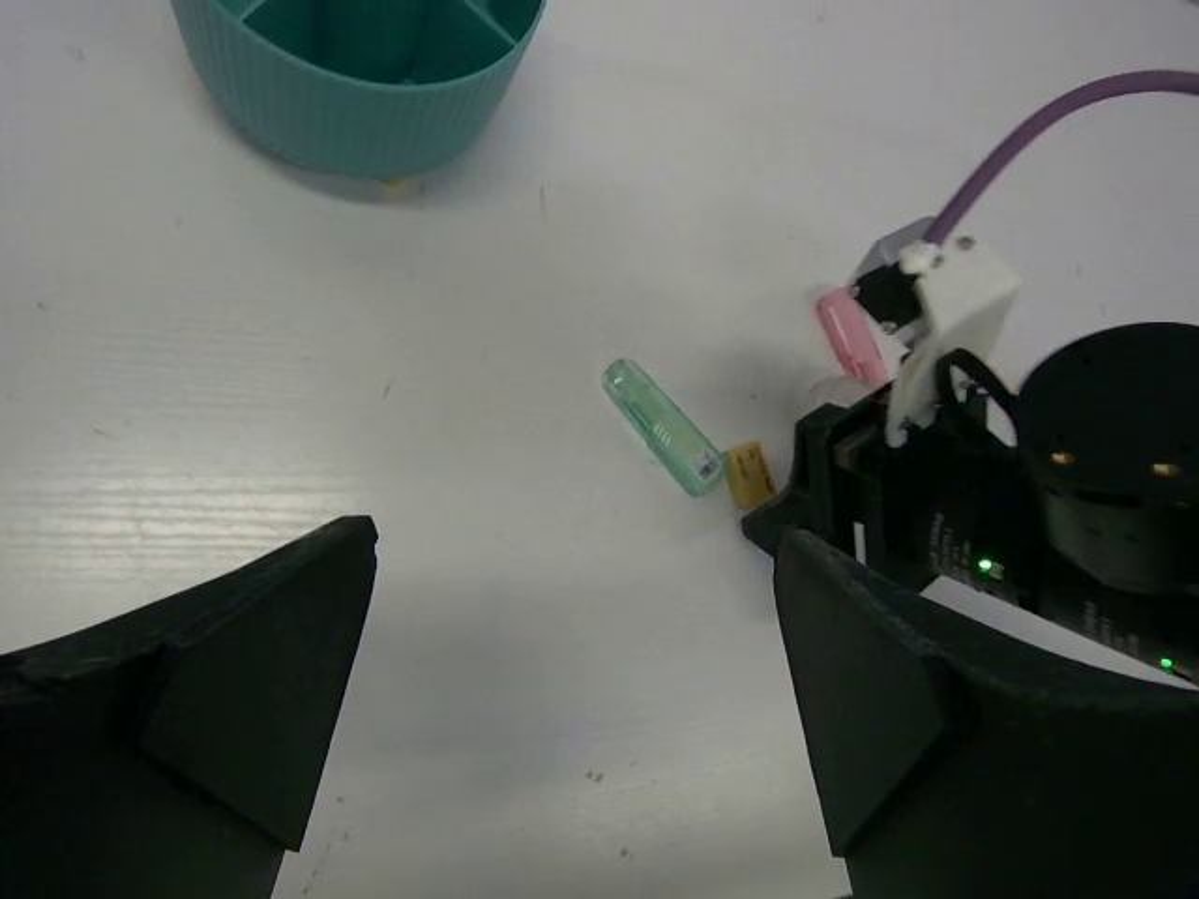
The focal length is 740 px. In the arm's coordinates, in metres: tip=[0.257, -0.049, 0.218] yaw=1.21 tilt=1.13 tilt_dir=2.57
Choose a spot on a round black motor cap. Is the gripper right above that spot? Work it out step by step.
Round black motor cap: pixel (1124, 441)
Where the gripper would land: (409, 576)
Offset right in the picture ≈ 0.142 m
Offset up in the picture ≈ 0.028 m
Picture right, in the arm's axes = (cos(yaw), sin(yaw)) = (cos(1.21), sin(1.21)) = (0.353, 0.936)
Picture up, in the arm's axes = (-sin(yaw), cos(yaw)) = (-0.936, 0.353)
Move = offset right · picture right + offset up · picture up = 0.142 · (0.353, 0.936) + 0.028 · (-0.936, 0.353) = (0.024, 0.143) m
Goal = tip + move = (0.257, -0.049) + (0.024, 0.143) = (0.281, 0.094) m
Distance to move = √(0.024² + 0.143²) = 0.145 m
Lined up (within 0.02 m)? 0.145 ≥ 0.02, so no
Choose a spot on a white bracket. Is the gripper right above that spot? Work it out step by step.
White bracket: pixel (956, 300)
Where the gripper would land: (409, 576)
Offset right in the picture ≈ 0.156 m
Offset up in the picture ≈ 0.092 m
Picture right, in the arm's axes = (cos(yaw), sin(yaw)) = (cos(1.21), sin(1.21)) = (0.353, 0.936)
Picture up, in the arm's axes = (-sin(yaw), cos(yaw)) = (-0.936, 0.353)
Move = offset right · picture right + offset up · picture up = 0.156 · (0.353, 0.936) + 0.092 · (-0.936, 0.353) = (-0.031, 0.178) m
Goal = tip + move = (0.257, -0.049) + (-0.031, 0.178) = (0.226, 0.129) m
Distance to move = √((-0.031)² + 0.178²) = 0.181 m
Lined up (within 0.02 m)? 0.181 ≥ 0.02, so no
